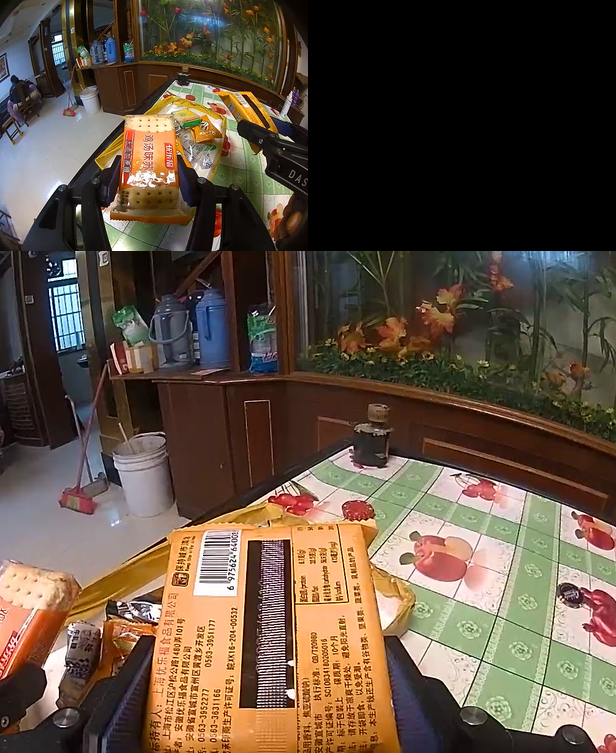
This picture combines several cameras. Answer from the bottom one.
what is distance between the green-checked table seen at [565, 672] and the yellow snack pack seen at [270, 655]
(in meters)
Approximately 0.291m.
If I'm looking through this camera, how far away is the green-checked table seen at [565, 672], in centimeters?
Depth: 24.3cm.
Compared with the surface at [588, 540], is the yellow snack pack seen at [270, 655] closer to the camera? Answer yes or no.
Yes.
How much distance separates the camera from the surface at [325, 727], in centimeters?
It's roughly 8.5cm from the lens.
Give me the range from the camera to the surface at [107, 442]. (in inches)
Its depth is about 84.5in.
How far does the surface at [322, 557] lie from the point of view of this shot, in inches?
Close to 4.9in.
